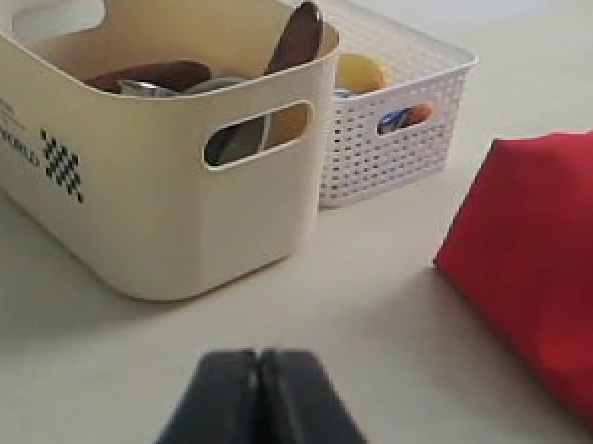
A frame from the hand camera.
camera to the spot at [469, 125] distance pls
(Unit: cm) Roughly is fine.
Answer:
84 cm.
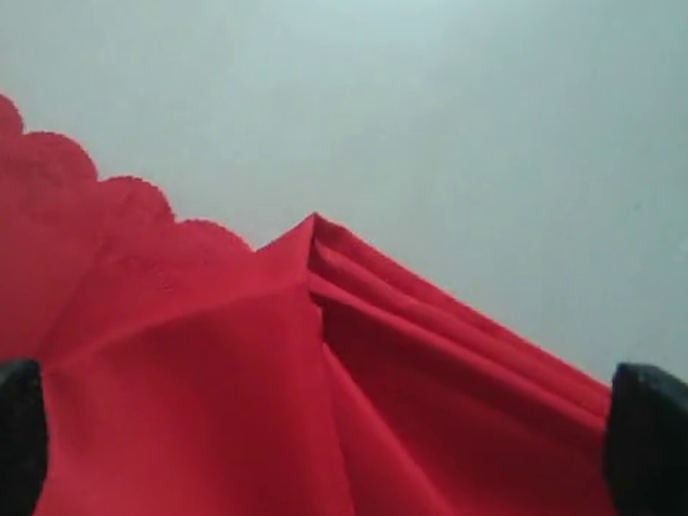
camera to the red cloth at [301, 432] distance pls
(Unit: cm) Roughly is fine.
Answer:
23 cm.
